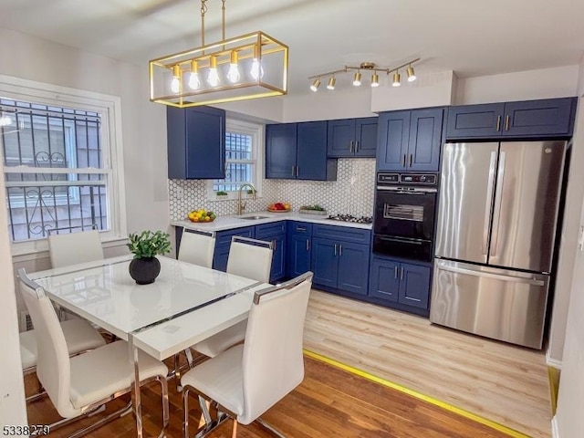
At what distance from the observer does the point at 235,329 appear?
222 centimetres

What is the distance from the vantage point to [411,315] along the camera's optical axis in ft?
12.0

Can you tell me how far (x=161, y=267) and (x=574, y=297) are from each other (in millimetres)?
2625

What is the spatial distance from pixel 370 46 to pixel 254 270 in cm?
196

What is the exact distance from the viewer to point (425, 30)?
2.39 meters

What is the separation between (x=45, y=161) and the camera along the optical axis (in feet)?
9.25

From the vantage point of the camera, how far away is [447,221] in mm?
3303

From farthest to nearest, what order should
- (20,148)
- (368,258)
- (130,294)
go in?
1. (368,258)
2. (20,148)
3. (130,294)

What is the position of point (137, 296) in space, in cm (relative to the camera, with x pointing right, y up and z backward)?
(-89, -44, -197)

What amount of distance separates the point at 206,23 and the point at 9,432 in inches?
94.6

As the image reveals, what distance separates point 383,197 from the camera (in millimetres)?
3680

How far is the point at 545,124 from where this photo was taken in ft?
9.42

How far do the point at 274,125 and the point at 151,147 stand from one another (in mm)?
1917

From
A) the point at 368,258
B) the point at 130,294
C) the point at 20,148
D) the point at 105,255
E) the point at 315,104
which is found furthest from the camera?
the point at 315,104

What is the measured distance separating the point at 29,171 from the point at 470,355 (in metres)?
3.87

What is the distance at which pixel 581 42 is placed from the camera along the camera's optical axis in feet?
8.33

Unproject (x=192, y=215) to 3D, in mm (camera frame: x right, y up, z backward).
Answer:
(-1095, 35, -3805)

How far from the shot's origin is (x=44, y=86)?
269cm

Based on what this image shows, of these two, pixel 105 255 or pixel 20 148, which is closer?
pixel 20 148

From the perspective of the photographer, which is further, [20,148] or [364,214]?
[364,214]

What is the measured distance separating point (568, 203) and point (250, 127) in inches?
144

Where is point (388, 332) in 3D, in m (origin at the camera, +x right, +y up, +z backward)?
(0.90, -1.07, -3.23)
